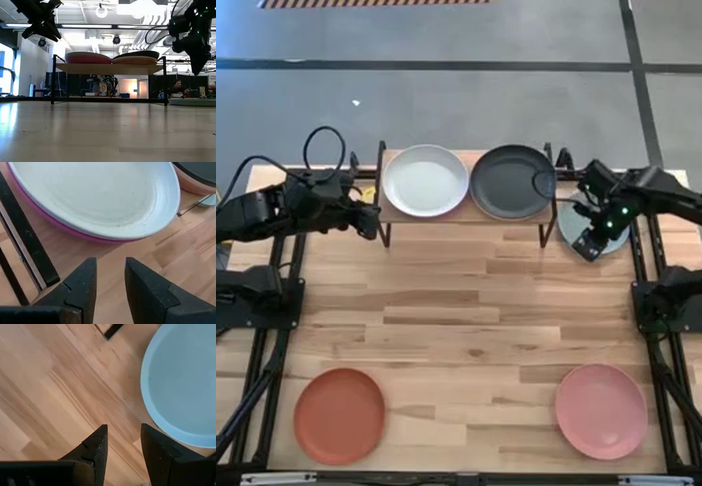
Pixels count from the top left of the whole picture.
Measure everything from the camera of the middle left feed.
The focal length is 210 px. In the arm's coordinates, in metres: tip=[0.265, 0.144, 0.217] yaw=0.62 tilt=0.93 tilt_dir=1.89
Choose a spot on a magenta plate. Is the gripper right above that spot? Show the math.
Magenta plate: at (56, 222)
Where the gripper would land: (44, 319)
Gap right in the picture ≈ -0.024 m (measured parallel to the ground, though from here the point appears right of the landing spot)
Gap up in the picture ≈ 0.055 m
Picture right, in the arm's axes = (cos(yaw), sin(yaw)) = (cos(0.62), sin(0.62)) = (0.814, 0.581)
Picture up, in the arm's axes = (-sin(yaw), cos(yaw)) = (-0.581, 0.814)
Move = gap right · picture right + gap up · picture up = -0.024 · (0.814, 0.581) + 0.055 · (-0.581, 0.814) = (-0.051, 0.031) m
Goal = tip + move = (0.265, 0.144) + (-0.051, 0.031) = (0.214, 0.175) m
Distance to move = √((-0.051)² + 0.031²) = 0.060 m
Lined up (within 0.02 m)? 0.060 ≥ 0.02, so no
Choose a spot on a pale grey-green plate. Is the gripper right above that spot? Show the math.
Pale grey-green plate: at (87, 172)
Where the gripper would land: (44, 319)
Gap right in the picture ≈ 0.007 m
Gap up in the picture ≈ 0.137 m
Picture right, in the arm's axes = (cos(yaw), sin(yaw)) = (cos(0.62), sin(0.62)) = (0.814, 0.581)
Picture up, in the arm's axes = (-sin(yaw), cos(yaw)) = (-0.581, 0.814)
Move = gap right · picture right + gap up · picture up = 0.007 · (0.814, 0.581) + 0.137 · (-0.581, 0.814) = (-0.074, 0.116) m
Goal = tip + move = (0.265, 0.144) + (-0.074, 0.116) = (0.191, 0.260) m
Distance to move = √((-0.074)² + 0.116²) = 0.138 m
Lined up (within 0.02 m)? 0.138 ≥ 0.02, so no
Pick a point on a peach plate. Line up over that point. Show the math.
Peach plate: at (187, 183)
Where the gripper would land: (44, 319)
Gap right in the picture ≈ 0.158 m
Gap up in the picture ≈ 0.170 m
Picture right, in the arm's axes = (cos(yaw), sin(yaw)) = (cos(0.62), sin(0.62)) = (0.814, 0.581)
Picture up, in the arm's axes = (-sin(yaw), cos(yaw)) = (-0.581, 0.814)
Move = gap right · picture right + gap up · picture up = 0.158 · (0.814, 0.581) + 0.170 · (-0.581, 0.814) = (0.030, 0.230) m
Goal = tip + move = (0.265, 0.144) + (0.030, 0.230) = (0.295, 0.374) m
Distance to move = √(0.030² + 0.230²) = 0.232 m
Already lined up (within 0.02 m)? 0.232 ≥ 0.02, so no
